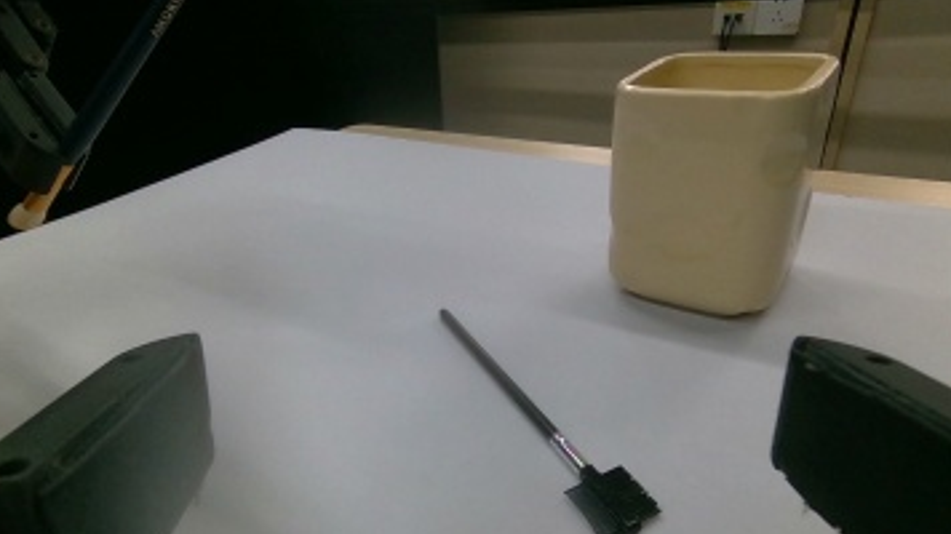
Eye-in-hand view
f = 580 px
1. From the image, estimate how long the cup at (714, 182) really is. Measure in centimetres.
13.3
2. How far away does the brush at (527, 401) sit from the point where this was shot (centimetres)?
25.1
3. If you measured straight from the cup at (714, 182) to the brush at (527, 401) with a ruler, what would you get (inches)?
4.9
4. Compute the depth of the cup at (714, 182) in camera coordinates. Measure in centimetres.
25.0
